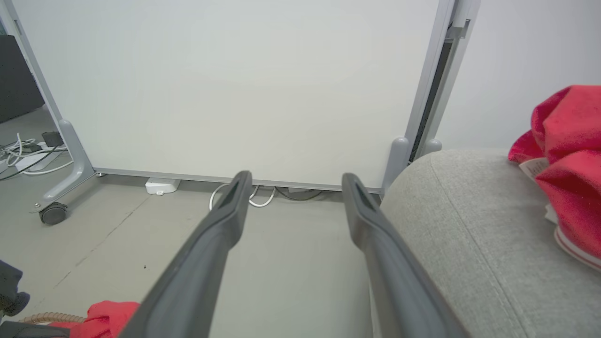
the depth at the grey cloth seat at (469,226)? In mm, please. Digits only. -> 198
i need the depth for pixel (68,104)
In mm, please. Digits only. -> 621
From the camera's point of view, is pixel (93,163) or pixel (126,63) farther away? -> pixel (93,163)
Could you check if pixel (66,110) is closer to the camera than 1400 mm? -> yes
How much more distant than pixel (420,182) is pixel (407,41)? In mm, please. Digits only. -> 179
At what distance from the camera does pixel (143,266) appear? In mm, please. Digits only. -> 526
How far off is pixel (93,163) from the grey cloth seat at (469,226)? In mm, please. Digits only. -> 975
